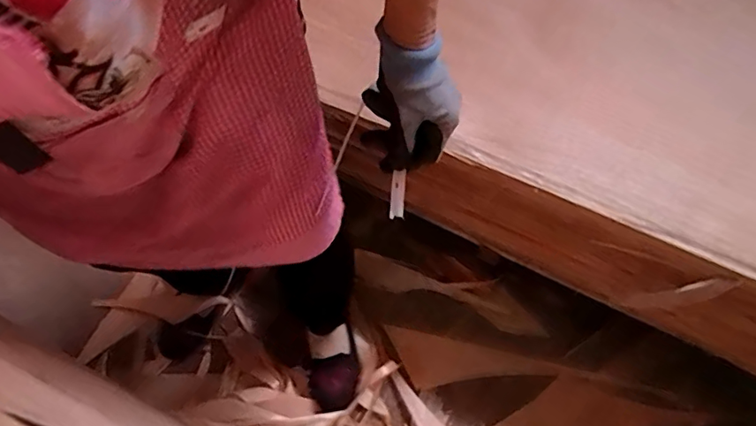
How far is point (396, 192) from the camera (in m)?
0.533
